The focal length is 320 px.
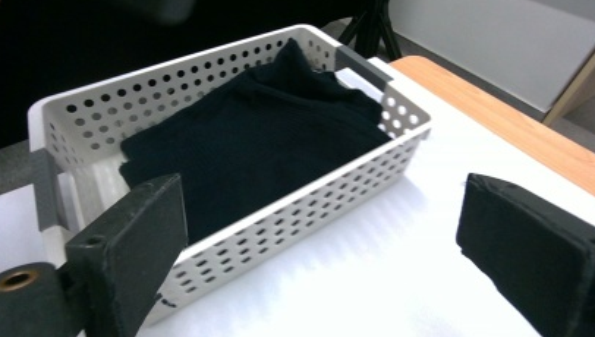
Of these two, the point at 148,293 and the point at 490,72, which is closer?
the point at 148,293

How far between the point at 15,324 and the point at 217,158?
9.77 inches

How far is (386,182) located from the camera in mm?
305

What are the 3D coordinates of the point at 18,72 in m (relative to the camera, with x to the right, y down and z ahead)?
(-0.815, -0.280, 0.908)

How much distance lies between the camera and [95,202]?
28.3cm

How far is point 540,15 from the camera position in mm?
1115

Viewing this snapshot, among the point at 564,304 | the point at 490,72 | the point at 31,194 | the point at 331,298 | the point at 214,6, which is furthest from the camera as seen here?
the point at 490,72

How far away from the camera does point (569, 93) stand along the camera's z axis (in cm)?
115.3

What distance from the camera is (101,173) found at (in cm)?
32.4

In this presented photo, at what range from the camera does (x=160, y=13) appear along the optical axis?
110 millimetres

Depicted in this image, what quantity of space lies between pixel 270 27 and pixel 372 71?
1.116 m

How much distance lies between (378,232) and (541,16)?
4.200 feet

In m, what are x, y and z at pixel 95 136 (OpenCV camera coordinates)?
(-0.202, -0.032, 0.315)

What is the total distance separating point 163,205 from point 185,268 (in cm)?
13.1

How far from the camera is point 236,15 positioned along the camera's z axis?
117.4 centimetres

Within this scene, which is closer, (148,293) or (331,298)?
(148,293)

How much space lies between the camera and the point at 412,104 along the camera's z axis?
0.282 m

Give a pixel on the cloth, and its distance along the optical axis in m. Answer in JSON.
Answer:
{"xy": [254, 142], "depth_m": 0.312}
